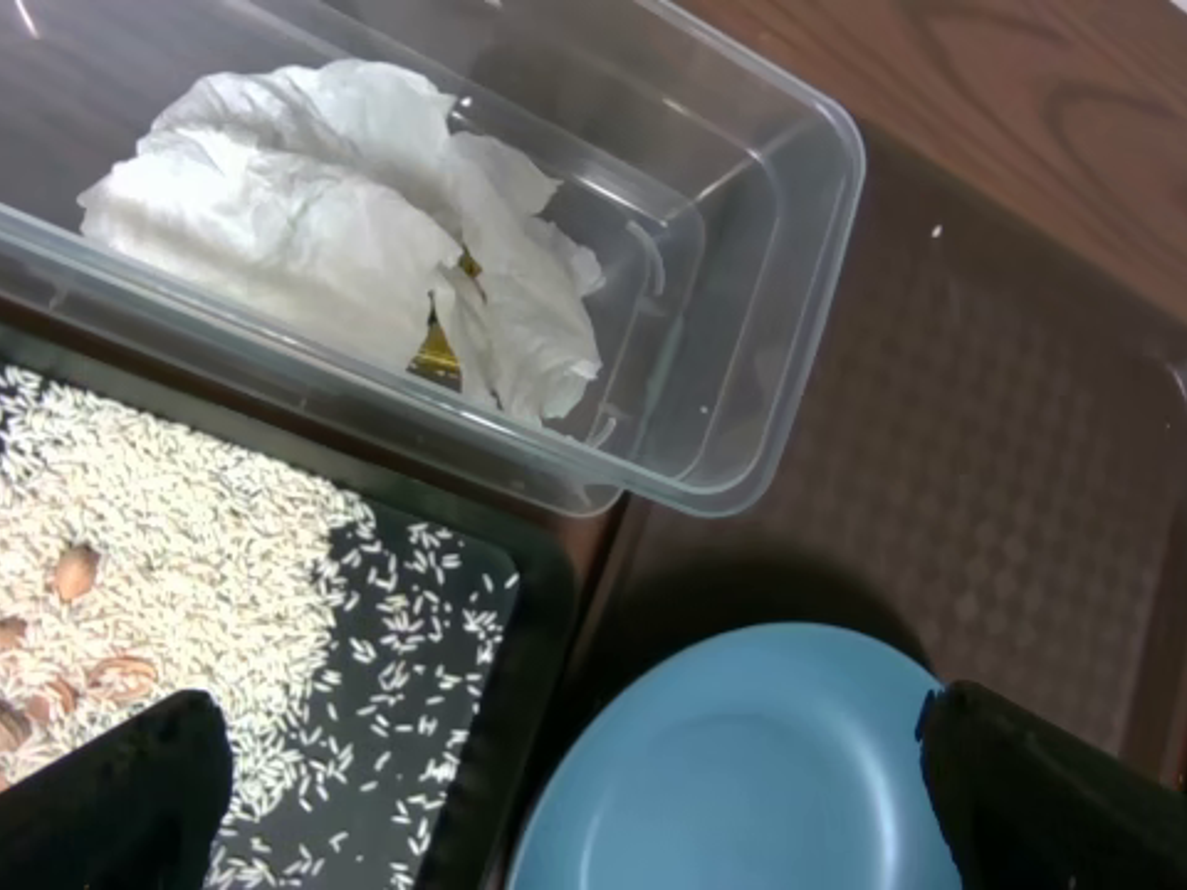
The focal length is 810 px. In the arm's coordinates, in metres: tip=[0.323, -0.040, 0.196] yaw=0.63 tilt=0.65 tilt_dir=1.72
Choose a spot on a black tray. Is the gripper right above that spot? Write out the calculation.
Black tray: pixel (478, 812)
Spot straight below the gripper: (379, 597)
Offset right in the image ≈ 0.037 m
Offset up in the image ≈ -0.078 m
Image right, in the arm's axes = (cos(yaw), sin(yaw)) = (cos(0.63), sin(0.63)) = (0.808, 0.589)
Image up, in the arm's axes = (-sin(yaw), cos(yaw)) = (-0.589, 0.808)
Move = offset right * image right + offset up * image up = 0.037 * (0.808, 0.589) + (-0.078) * (-0.589, 0.808) = (0.076, -0.041) m
Target = tip + move = (0.323, -0.040) + (0.076, -0.041) = (0.399, -0.081) m
Distance to move = sqrt(0.076^2 + (-0.041)^2) = 0.086 m
Lined up (within 0.02 m)? 0.086 >= 0.02, so no
